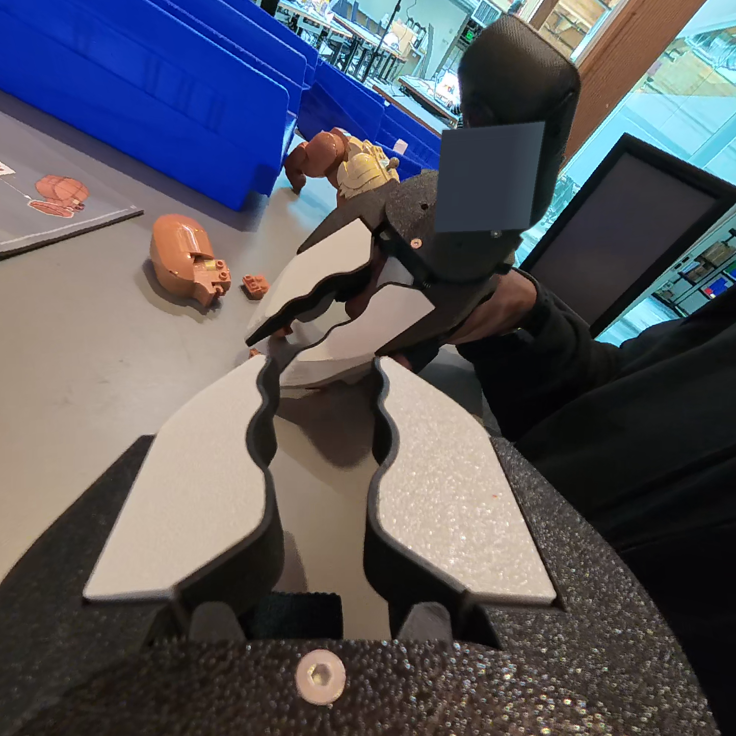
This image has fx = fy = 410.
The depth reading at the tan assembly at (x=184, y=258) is 23.2 cm.
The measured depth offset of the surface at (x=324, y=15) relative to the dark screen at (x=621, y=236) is 393.2 cm.
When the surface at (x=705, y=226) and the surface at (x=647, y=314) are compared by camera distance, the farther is the surface at (x=647, y=314).
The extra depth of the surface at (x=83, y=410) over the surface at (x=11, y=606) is 10.9 cm.
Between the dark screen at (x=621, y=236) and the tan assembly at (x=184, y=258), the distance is 87.4 cm.
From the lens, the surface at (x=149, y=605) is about 5.5 cm away.
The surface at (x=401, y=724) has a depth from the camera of 4.3 cm.
